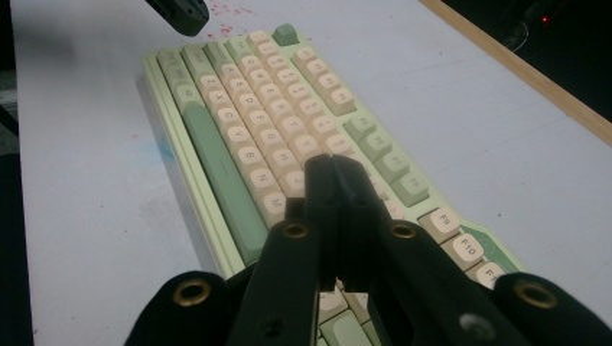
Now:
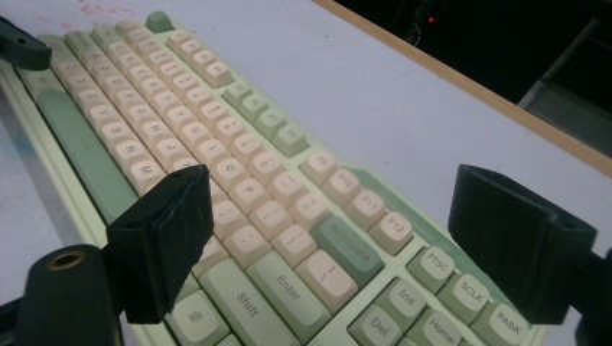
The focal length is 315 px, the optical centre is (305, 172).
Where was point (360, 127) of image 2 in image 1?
[471, 168]
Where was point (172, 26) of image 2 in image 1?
[297, 40]
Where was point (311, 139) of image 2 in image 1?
[432, 189]
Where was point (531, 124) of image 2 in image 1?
out of view
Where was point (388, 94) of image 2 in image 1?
[505, 130]
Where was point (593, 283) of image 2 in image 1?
on the gripper
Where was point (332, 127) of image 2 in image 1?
[442, 165]
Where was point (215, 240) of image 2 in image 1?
[338, 290]
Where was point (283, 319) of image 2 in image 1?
out of view
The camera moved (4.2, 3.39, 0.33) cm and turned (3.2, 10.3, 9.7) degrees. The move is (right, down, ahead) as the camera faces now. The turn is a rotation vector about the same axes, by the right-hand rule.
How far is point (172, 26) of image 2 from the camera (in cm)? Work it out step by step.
Same point in image 1: (297, 40)
Lens distortion: small
Corrected for the turn = (297, 40) rotated by (-3.2, -10.3, -9.7) degrees = (219, 65)
Shift in x = 219 - 172 = 47 px
Pixels from centre = 219 - 305 = -86 px
Depth = (focal length * move right - pixels from centre * move ahead) / shift = (315 * 4.2 - (-86) * 0.33) / 47 = (1323 - (-28.38)) / 47 = 1351.38 / 47 = 28.8 cm
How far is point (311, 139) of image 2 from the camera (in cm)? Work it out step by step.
Same point in image 1: (432, 189)
Lens distortion: small
Corrected for the turn = (432, 189) rotated by (-3.2, -10.3, -9.7) degrees = (373, 189)
Shift in x = 373 - 311 = 62 px
Pixels from centre = 373 - 305 = 68 px
Depth = (focal length * move right - pixels from centre * move ahead) / shift = (315 * 4.2 - 68 * 0.33) / 62 = (1323 - 22.44) / 62 = 1300.56 / 62 = 21.0 cm
